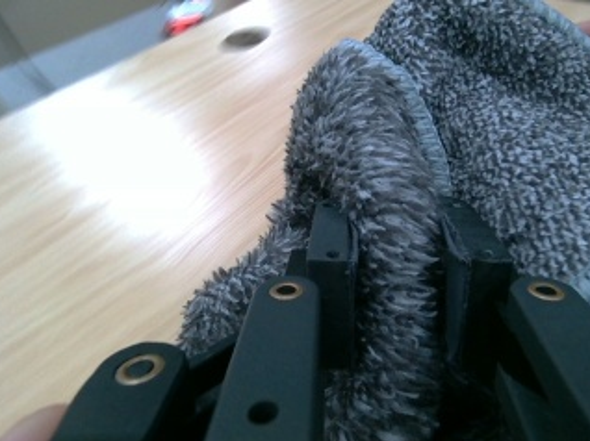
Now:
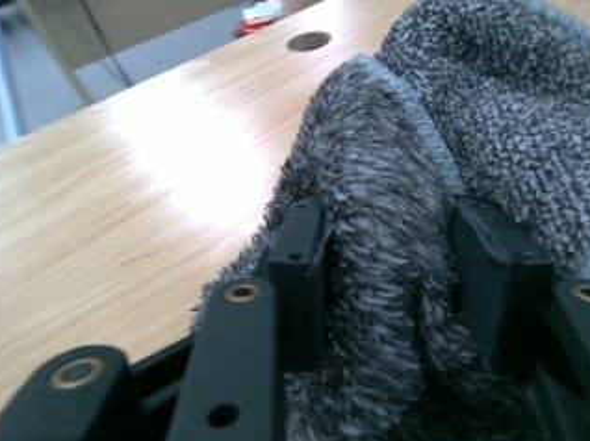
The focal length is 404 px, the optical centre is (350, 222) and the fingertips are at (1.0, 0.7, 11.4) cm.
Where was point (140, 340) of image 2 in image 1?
[93, 356]
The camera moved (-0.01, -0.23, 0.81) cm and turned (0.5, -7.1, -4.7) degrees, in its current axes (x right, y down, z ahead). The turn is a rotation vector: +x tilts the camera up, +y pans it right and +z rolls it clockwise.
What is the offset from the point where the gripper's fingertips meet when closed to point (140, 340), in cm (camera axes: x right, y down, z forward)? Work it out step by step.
In image 1: (93, 356)
Lens distortion: small
Without the rotation = (93, 356) rotated by (-0.5, 7.1, 4.7) degrees = (149, 333)
Shift in x = 149 - 140 = 9 px, too small to triangulate
Estimated depth ≈ 21.8 cm
Right of the camera = (x - centre x) * depth / focal length = (140 - 350) * 21.8 / 404 = -11.3 cm
Down from the camera = (y - centre y) * depth / focal length = (340 - 222) * 21.8 / 404 = 6.4 cm
From the fingertips = (right, down, depth) - fingertips = (-11.3, 6.4, 21.8) - (1.0, 0.7, 11.4) = (-12.3, 5.7, 10.4) cm
If I closed now, would that point be between the fingertips? no
